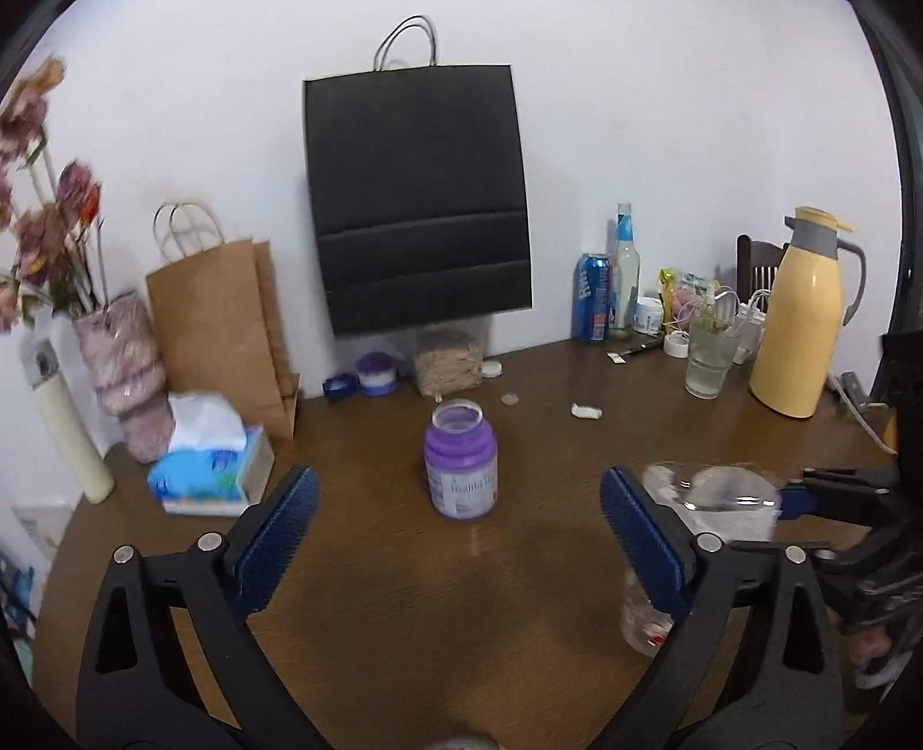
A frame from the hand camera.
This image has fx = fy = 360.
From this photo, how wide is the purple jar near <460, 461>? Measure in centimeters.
6.1 centimeters.
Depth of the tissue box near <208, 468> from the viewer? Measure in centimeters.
29.0 centimeters.
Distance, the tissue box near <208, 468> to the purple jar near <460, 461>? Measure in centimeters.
26.1 centimeters.
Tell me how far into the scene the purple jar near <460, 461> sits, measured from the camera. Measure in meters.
0.277 meters.
